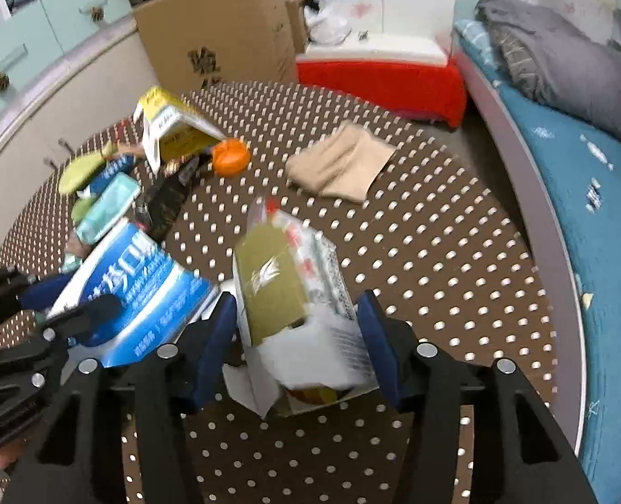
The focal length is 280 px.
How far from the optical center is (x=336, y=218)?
16.5 cm

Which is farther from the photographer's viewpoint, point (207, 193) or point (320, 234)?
point (207, 193)

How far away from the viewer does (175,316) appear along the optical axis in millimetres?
134

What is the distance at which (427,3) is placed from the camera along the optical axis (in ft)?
2.885

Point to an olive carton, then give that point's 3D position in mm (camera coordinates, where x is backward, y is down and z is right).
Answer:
(291, 291), at (-99, 14, -6)

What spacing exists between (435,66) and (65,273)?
132.1 centimetres

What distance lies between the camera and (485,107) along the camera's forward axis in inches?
32.32

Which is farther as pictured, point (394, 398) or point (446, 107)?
point (446, 107)

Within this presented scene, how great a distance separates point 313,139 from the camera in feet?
0.670

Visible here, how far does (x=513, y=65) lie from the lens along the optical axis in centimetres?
61.0

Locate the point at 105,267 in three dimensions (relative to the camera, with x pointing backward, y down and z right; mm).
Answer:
(-129, 12, -115)

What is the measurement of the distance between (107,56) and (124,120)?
62.5cm

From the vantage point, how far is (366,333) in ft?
0.322

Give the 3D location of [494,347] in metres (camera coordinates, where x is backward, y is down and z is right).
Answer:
(-0.115, 0.050, 0.093)

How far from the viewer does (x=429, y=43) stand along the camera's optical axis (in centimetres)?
99.4

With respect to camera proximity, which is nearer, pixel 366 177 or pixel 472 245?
pixel 472 245

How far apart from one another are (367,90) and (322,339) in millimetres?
1263

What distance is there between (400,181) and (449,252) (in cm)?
5.7
